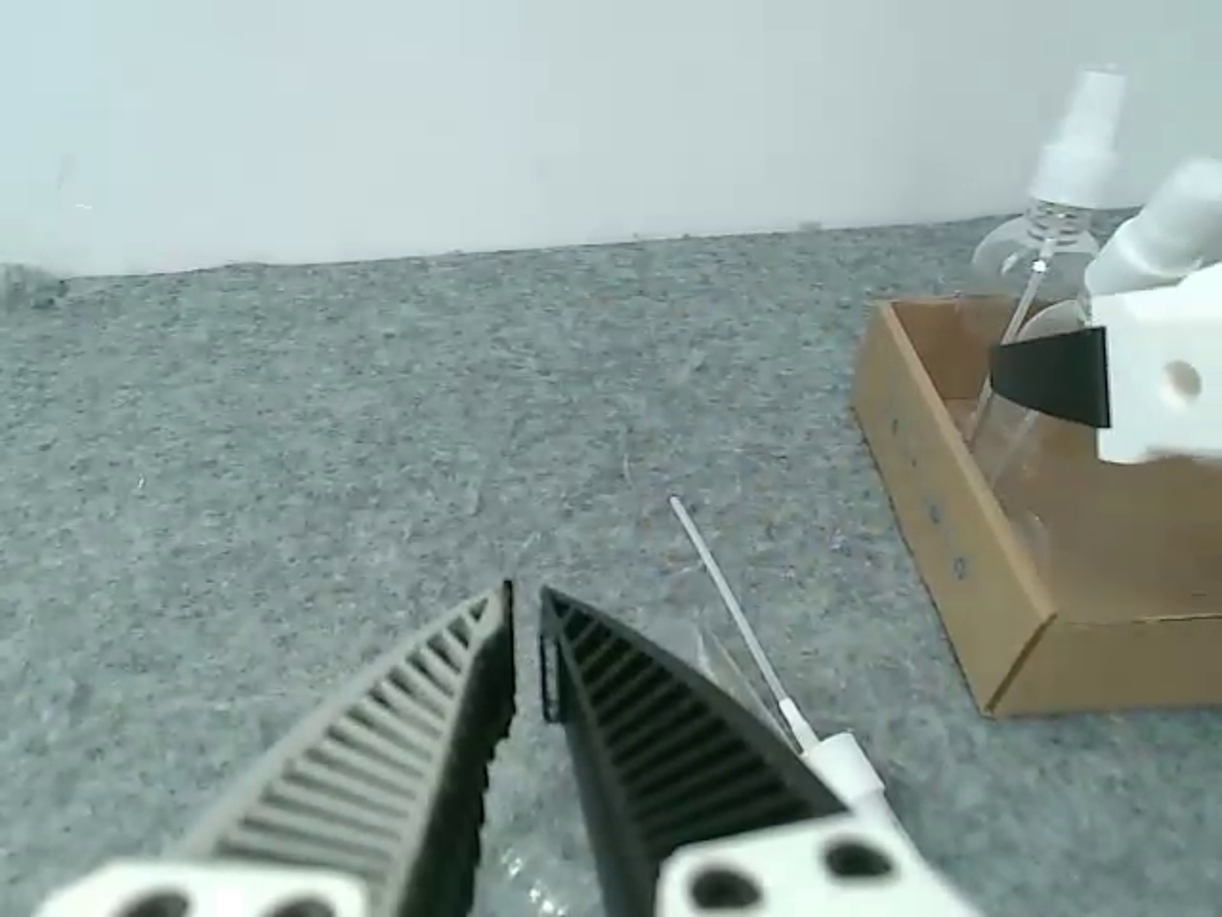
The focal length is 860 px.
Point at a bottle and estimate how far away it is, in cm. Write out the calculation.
Position in the image: (1051, 237)
Opposite edges: (982, 345), (1120, 113)
Apparent size = √((1120 - 982)² + (345 - 113)²) = 270 px
Physical size ≈ 9.7 cm
Distance from the camera = focal length × physical size / apparent size = 860 × 9.7 / 270 = 30.9 cm
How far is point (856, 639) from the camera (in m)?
0.291
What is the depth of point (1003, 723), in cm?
27.0
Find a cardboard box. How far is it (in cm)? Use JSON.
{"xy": [1104, 621], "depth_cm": 23.2}
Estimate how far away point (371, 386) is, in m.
0.386
